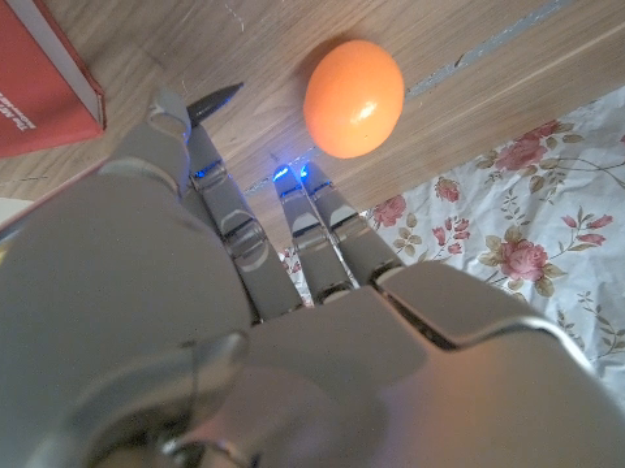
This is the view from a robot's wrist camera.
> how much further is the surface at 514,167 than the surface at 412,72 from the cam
around 20.8 cm
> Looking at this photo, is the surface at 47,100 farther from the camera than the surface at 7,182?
no
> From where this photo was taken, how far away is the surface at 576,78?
around 40.1 cm
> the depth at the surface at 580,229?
around 43.6 cm
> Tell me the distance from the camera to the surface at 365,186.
around 48.1 cm
